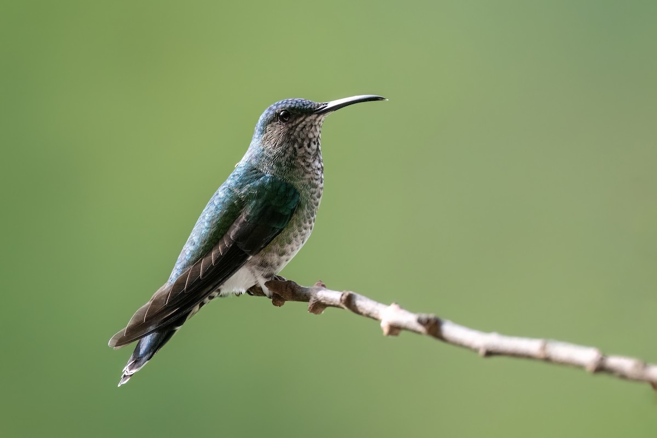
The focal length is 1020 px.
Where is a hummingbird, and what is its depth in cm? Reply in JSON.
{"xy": [243, 224], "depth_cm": 27.7}
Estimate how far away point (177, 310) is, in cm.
26.5
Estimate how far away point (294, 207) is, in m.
0.284
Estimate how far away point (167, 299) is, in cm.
26.4
